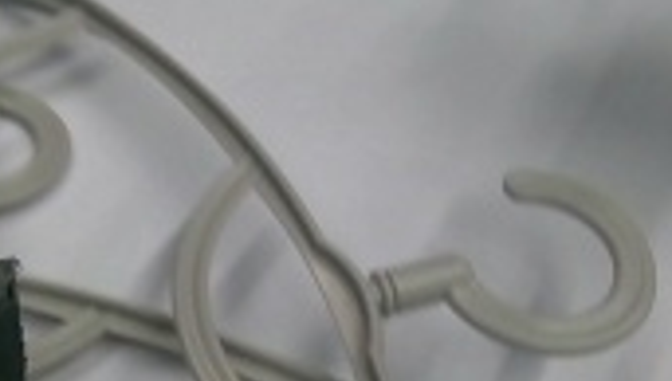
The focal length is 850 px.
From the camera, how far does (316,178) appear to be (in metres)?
0.306

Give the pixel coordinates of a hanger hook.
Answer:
(634, 269)

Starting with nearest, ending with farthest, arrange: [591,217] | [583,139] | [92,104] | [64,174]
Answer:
[591,217]
[64,174]
[92,104]
[583,139]

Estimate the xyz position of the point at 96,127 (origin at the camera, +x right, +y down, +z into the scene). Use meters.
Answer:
(-0.087, -0.023, 0.306)

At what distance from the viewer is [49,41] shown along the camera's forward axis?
318 mm

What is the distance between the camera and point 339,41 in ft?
1.213

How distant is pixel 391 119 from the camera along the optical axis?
0.338 meters

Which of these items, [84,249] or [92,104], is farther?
[92,104]

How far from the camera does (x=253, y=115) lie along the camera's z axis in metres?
0.325

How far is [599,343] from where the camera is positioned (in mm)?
227

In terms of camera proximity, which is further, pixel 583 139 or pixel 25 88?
pixel 583 139

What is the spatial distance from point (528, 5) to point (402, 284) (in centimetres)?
22.9

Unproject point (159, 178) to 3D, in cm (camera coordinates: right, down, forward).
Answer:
(-6.2, -0.4, 29.2)

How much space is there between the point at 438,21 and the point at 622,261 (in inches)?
7.07

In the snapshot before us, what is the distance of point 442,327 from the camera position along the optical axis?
0.267 m

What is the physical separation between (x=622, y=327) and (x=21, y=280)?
0.555ft

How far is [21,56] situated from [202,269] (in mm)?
137

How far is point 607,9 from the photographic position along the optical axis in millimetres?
423
